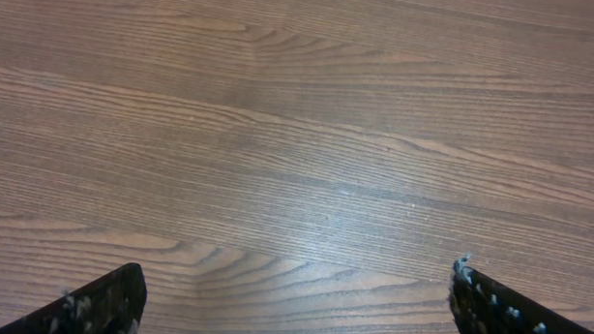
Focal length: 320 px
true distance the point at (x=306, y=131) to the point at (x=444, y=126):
17 cm
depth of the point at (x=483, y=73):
42 cm
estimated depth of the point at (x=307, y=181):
35 cm
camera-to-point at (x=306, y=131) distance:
37 cm
